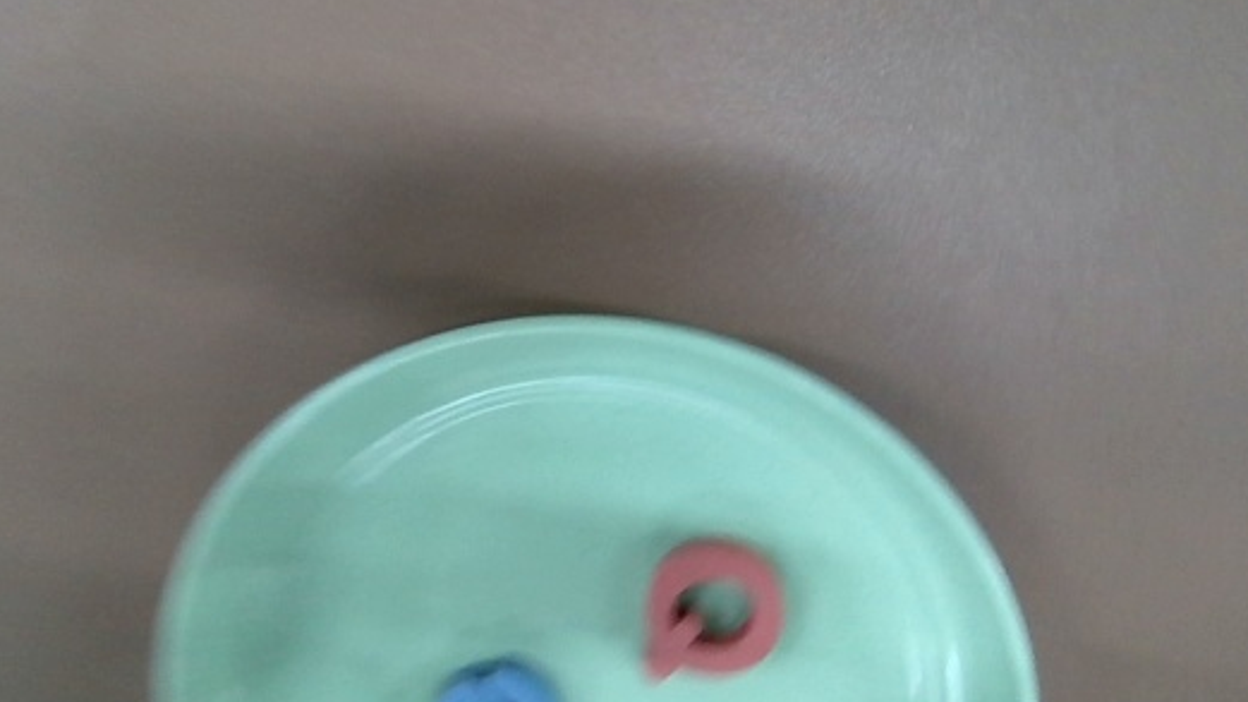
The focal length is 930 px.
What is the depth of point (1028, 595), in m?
0.22
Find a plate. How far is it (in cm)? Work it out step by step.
Pixel: (499, 473)
Edge pixels: (154, 656), (1031, 656)
Apparent span = 1031 - 154 = 877 px
Physical span ≈ 19.5 cm
Depth = focal length · physical span / apparent span = 930 · 19.5 / 877 = 20.7 cm
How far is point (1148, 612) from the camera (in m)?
0.21
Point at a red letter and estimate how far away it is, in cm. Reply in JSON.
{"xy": [715, 609], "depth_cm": 22.0}
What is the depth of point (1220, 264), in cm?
19.4
